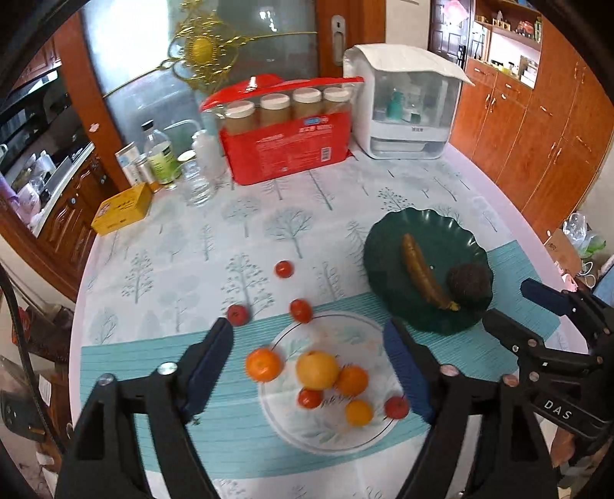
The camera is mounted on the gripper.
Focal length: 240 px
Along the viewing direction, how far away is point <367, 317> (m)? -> 0.327
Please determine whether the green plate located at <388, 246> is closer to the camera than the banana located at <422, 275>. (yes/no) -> no
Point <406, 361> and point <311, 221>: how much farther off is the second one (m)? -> 0.354
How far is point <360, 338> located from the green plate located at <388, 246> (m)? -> 0.161
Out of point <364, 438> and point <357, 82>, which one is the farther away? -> point <357, 82>
